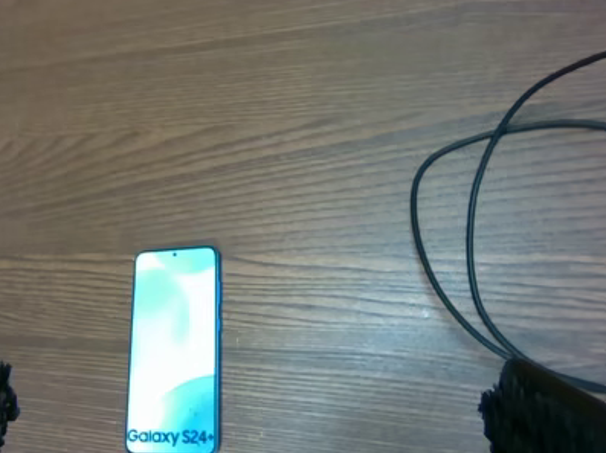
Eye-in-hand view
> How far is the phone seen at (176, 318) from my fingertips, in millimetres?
about 315mm
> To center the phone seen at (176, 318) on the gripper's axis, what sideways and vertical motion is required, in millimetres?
67mm left, 179mm down
